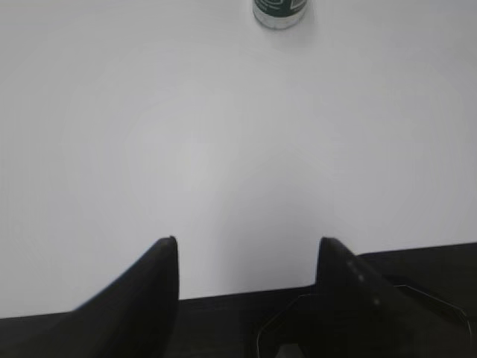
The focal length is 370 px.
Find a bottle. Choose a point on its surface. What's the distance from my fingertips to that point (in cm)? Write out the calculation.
Where the fingertips would meet: pixel (246, 274), depth: about 12.0 cm
Bottle: pixel (277, 14), depth: about 37.3 cm
Ahead = object depth - fingertip depth = 37.3 - 12.0 = 25.3 cm
Right of the fingertips: about 3.7 cm
Down from the fingertips: about -18.9 cm
Total distance = sqrt(ahead^2 + right^2 + down^2) = sqrt(25.3^2 + 3.7^2 + (-18.9)^2) = 31.8 cm
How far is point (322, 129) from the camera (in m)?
0.38
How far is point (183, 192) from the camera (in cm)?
35.9
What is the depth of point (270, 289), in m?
0.34
